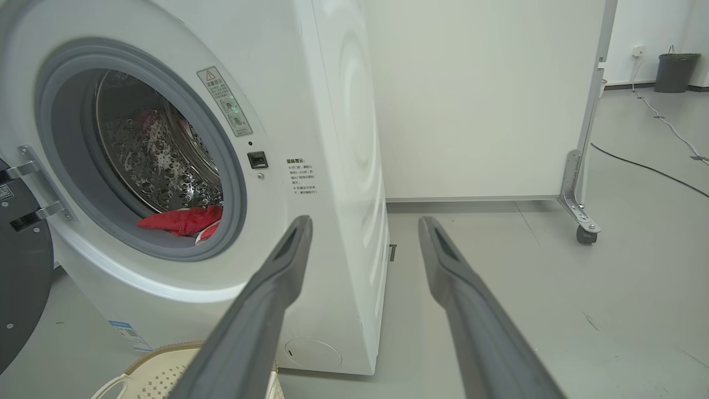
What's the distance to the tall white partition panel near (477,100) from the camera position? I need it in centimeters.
I'd estimate 71.6 centimeters.
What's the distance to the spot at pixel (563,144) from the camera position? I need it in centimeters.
I'd estimate 72.8 centimeters.
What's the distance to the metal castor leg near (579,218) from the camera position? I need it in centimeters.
I'd estimate 72.5 centimeters.
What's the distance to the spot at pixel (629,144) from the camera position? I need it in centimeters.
I'd estimate 121.3 centimeters.
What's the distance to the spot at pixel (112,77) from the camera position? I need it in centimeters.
I'd estimate 39.2 centimeters.
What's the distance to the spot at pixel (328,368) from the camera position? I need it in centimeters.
I'd estimate 50.1 centimeters.
